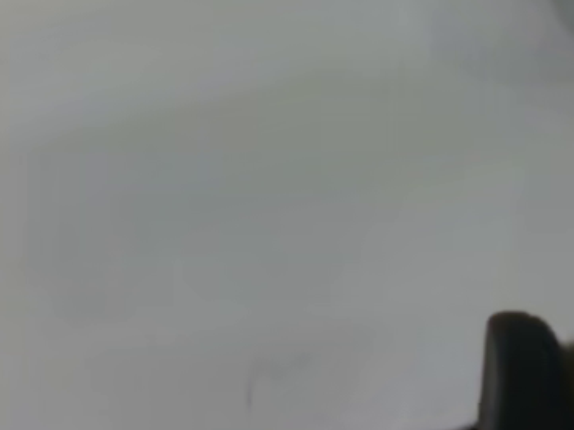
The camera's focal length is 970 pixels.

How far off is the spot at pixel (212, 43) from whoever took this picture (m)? 0.490 meters
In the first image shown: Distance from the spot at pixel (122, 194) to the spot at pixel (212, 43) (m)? 0.090 meters
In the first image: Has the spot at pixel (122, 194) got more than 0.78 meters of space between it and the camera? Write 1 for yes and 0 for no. 0
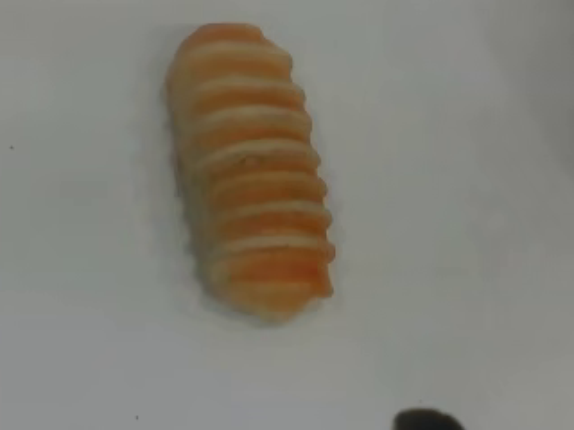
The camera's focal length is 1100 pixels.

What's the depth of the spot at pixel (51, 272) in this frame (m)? 0.488 meters
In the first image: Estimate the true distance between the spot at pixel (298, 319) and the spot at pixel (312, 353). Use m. 0.016 meters
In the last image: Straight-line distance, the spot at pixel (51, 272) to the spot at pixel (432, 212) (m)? 0.187 meters
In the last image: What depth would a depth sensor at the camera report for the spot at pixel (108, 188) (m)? 0.511 meters
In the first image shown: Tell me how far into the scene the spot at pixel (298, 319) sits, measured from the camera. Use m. 0.447 meters
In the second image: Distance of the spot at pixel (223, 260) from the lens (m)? 0.472 meters
